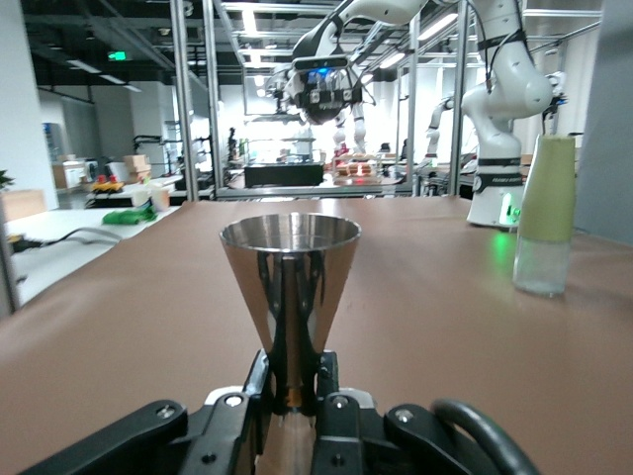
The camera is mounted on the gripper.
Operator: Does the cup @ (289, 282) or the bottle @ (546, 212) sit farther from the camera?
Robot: the bottle
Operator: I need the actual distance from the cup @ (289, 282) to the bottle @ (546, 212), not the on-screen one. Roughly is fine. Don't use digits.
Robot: fifty-five centimetres
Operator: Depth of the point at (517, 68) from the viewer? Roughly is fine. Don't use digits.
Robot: eighty-six centimetres
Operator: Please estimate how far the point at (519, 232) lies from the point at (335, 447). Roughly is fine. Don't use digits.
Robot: fifty-nine centimetres
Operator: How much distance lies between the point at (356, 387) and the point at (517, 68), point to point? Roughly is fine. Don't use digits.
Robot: eighty-four centimetres
